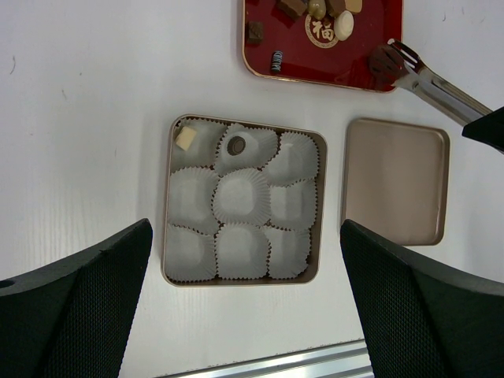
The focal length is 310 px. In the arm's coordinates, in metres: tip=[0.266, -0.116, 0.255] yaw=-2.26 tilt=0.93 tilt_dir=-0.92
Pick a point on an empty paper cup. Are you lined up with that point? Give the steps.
Empty paper cup: at (242, 198)
Going straight down, the gripper lands at: (191, 209)
Gap right in the picture: about 0.062 m
Gap up in the picture: about 0.012 m
Picture right, in the arm's axes = (cos(yaw), sin(yaw)) = (cos(-2.26), sin(-2.26)) = (-0.636, -0.772)
Picture up, in the arm's axes = (-sin(yaw), cos(yaw)) = (0.772, -0.636)
Move = gap right * picture right + gap up * picture up = 0.062 * (-0.636, -0.772) + 0.012 * (0.772, -0.636) = (-0.030, -0.055) m
Target = tip + move = (0.266, -0.116) + (-0.030, -0.055) = (0.236, -0.171) m
Distance to move = sqrt((-0.030)^2 + (-0.055)^2) = 0.063 m
Lined up (within 0.02 m)? 0.063 >= 0.02, so no
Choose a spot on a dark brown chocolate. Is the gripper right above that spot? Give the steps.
Dark brown chocolate: at (383, 60)
Going straight down, the gripper lands at: (191, 209)
Gap right in the picture: about 0.249 m
Gap up in the picture: about 0.198 m
Picture right, in the arm's axes = (cos(yaw), sin(yaw)) = (cos(-2.26), sin(-2.26)) = (-0.636, -0.772)
Picture up, in the arm's axes = (-sin(yaw), cos(yaw)) = (0.772, -0.636)
Move = gap right * picture right + gap up * picture up = 0.249 * (-0.636, -0.772) + 0.198 * (0.772, -0.636) = (-0.006, -0.318) m
Target = tip + move = (0.266, -0.116) + (-0.006, -0.318) = (0.260, -0.434) m
Distance to move = sqrt((-0.006)^2 + (-0.318)^2) = 0.318 m
Lined up (within 0.02 m)? 0.318 >= 0.02, so no
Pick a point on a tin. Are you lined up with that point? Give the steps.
Tin: at (245, 280)
Going straight down, the gripper lands at: (191, 209)
Gap right in the picture: about 0.062 m
Gap up in the picture: about -0.086 m
Picture right, in the arm's axes = (cos(yaw), sin(yaw)) = (cos(-2.26), sin(-2.26)) = (-0.636, -0.772)
Picture up, in the arm's axes = (-sin(yaw), cos(yaw)) = (0.772, -0.636)
Move = gap right * picture right + gap up * picture up = 0.062 * (-0.636, -0.772) + (-0.086) * (0.772, -0.636) = (-0.106, 0.007) m
Target = tip + move = (0.266, -0.116) + (-0.106, 0.007) = (0.160, -0.109) m
Distance to move = sqrt((-0.106)^2 + 0.007^2) = 0.106 m
Lined up (within 0.02 m)? 0.106 >= 0.02, so no
